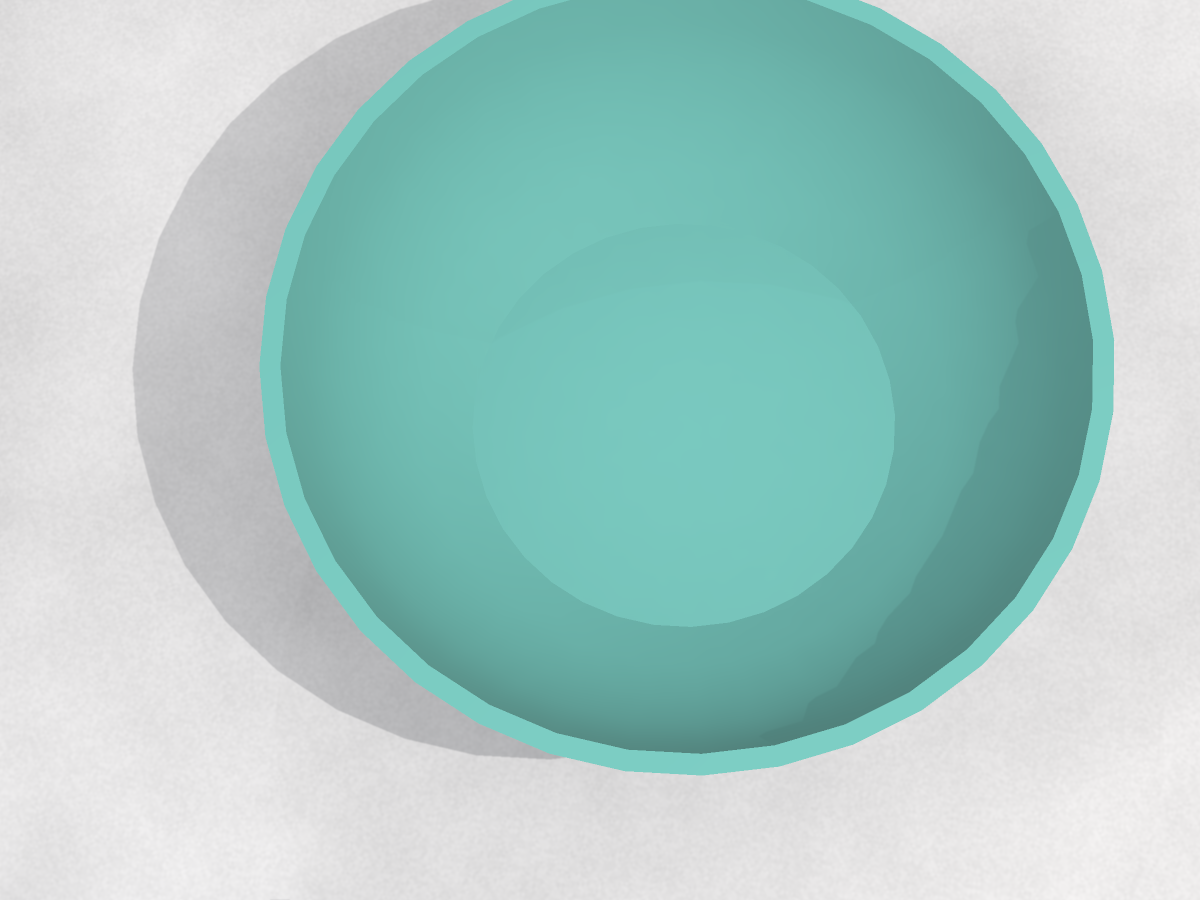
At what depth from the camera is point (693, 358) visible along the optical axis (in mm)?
463

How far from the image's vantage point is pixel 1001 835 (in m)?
0.445

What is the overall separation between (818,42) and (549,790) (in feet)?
0.387

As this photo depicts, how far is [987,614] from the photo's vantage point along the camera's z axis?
1.384 ft

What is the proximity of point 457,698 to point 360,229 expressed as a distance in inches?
2.96

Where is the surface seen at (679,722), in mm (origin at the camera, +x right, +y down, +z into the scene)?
(11, 39, 429)

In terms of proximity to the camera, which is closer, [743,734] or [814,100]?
[743,734]

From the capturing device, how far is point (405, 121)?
445 millimetres

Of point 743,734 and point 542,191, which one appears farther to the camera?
point 542,191

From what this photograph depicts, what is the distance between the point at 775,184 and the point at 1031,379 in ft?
0.172

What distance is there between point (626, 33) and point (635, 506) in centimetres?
7.1

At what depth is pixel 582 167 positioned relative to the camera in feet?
1.525

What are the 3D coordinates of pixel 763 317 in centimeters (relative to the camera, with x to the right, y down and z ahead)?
(2.5, -2.0, 46.5)

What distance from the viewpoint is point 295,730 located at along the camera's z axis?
0.451 meters

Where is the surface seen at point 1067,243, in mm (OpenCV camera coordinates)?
(67, -30, 434)

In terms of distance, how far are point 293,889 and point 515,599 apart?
0.054 metres

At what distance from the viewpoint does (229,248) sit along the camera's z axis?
474 mm

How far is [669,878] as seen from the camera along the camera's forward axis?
444mm

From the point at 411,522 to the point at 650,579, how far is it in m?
0.037

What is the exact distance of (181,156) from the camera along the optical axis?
0.478 meters
